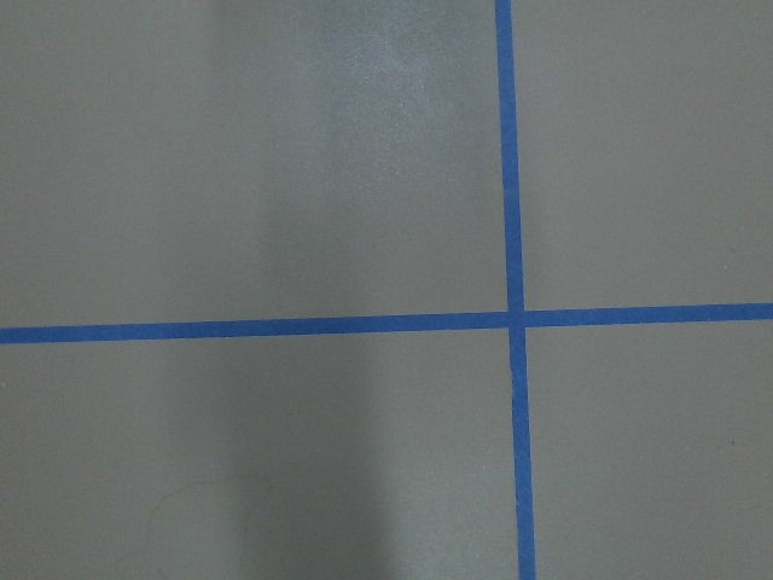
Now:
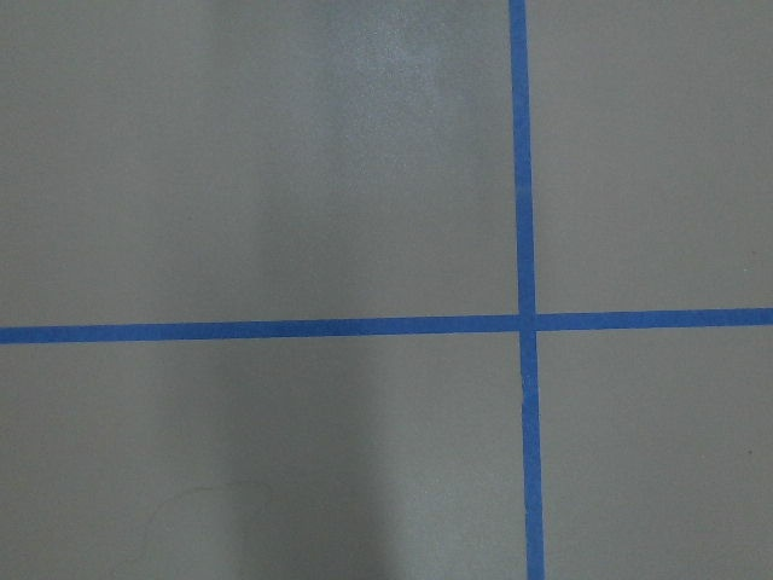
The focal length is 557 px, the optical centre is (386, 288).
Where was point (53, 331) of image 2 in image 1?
[60, 331]
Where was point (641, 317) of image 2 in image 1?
[626, 313]
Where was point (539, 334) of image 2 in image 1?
[527, 330]
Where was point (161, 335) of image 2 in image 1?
[164, 334]
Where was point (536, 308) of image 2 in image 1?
[525, 305]
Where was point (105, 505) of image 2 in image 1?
[110, 499]
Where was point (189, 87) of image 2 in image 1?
[190, 96]
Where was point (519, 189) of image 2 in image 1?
[507, 191]
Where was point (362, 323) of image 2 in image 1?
[358, 321]
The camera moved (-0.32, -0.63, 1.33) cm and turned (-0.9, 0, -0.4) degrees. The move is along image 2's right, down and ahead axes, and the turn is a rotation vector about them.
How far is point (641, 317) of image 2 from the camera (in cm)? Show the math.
Same point in image 1: (626, 313)
Lens distortion: small
Corrected for the turn = (626, 313) rotated by (0.9, 0, 0.4) degrees = (626, 306)
Shift in x = 626 - 641 = -15 px
Pixels from centre = 626 - 386 = 240 px
Depth = (focal length · move right - pixels from centre · move ahead) / shift = (557 · (-0.32) - 240 · 1.33) / (-15) = (-178.24 - 319.2) / (-15) = -497.44 / (-15) = 33.2 cm
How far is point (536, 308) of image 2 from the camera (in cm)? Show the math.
Same point in image 1: (525, 305)
Lens distortion: small
Corrected for the turn = (525, 305) rotated by (0.9, 0, 0.4) degrees = (525, 297)
Shift in x = 525 - 536 = -11 px
Pixels from centre = 525 - 386 = 139 px
Depth = (focal length · move right - pixels from centre · move ahead) / shift = (557 · (-0.32) - 139 · 1.33) / (-11) = (-178.24 - 184.87) / (-11) = -363.11 / (-11) = 33.0 cm
